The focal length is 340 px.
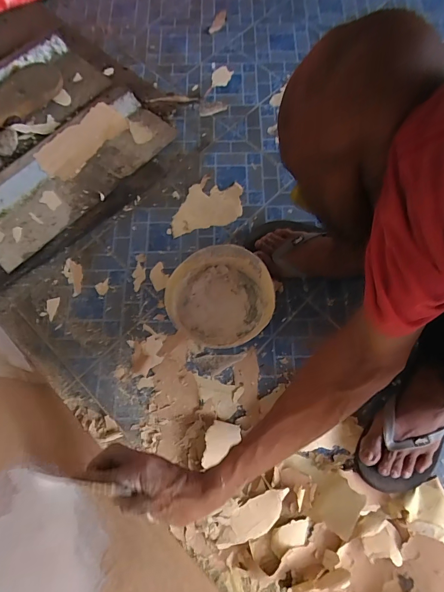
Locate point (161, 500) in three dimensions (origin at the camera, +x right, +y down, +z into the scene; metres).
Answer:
(-0.065, 0.219, 0.366)

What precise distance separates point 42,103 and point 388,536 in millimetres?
1082

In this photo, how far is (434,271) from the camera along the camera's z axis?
271mm

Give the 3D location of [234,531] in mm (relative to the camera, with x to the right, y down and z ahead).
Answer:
(19, 359, 522)

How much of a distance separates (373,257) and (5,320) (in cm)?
65.0

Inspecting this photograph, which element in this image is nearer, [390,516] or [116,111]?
[390,516]

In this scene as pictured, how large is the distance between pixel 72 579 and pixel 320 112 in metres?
0.429

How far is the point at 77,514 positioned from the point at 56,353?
32.4 centimetres

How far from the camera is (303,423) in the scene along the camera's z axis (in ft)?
1.249

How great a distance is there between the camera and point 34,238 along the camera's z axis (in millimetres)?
701

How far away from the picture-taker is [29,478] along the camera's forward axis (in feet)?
1.124

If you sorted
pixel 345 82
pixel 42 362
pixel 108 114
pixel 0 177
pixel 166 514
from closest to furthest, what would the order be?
pixel 345 82 < pixel 166 514 < pixel 42 362 < pixel 0 177 < pixel 108 114

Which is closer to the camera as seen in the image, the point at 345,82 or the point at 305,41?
the point at 345,82

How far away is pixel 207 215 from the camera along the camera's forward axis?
72.6 centimetres

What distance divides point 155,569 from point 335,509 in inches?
10.81

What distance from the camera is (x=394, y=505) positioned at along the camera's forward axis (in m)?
0.531

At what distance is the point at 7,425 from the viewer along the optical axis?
39.7 cm

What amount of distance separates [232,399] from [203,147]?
576mm

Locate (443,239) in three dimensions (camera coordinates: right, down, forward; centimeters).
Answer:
(16.0, -4.1, 24.7)

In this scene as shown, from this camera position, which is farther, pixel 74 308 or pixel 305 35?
pixel 305 35

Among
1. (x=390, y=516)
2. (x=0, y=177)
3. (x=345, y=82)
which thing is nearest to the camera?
(x=345, y=82)

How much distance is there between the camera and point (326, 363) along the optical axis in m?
0.390

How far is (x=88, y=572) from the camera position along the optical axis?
1.017 ft
